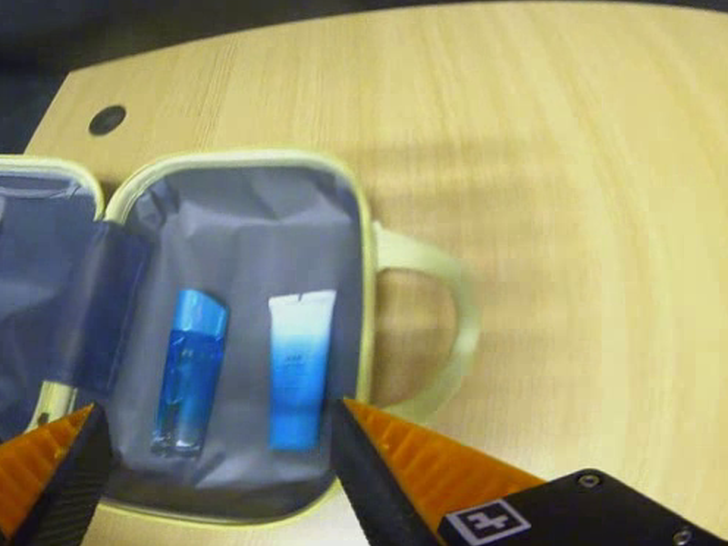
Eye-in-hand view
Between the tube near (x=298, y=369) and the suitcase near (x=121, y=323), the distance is 15 cm.
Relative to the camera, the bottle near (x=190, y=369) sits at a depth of 31 cm.
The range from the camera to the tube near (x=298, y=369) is 31 cm.
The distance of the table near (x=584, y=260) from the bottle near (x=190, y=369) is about 31 cm.
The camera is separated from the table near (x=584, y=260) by 35 cm.
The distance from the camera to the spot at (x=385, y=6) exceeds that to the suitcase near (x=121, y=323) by 12 cm.
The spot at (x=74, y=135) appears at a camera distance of 50 cm.
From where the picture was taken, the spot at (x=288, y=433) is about 29 cm away.
